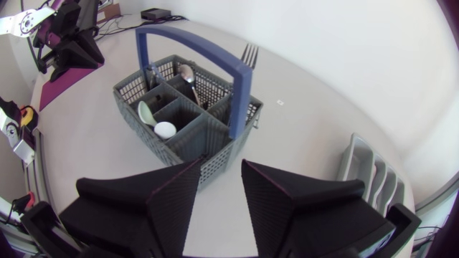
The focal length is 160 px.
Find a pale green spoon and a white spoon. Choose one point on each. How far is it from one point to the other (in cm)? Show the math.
Pale green spoon: pixel (145, 113), depth ≈ 20.1 cm
White spoon: pixel (165, 129), depth ≈ 18.9 cm
Difference across the image ≈ 3.9 cm
Depth difference = 20.1 - 18.9 = 1.2 cm
Total distance = √(difference across the image² + depth difference²) = √(3.9² + 1.2²) = 4.1 cm
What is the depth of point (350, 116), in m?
0.438
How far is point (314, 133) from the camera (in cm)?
37.2
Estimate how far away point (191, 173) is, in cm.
8.0
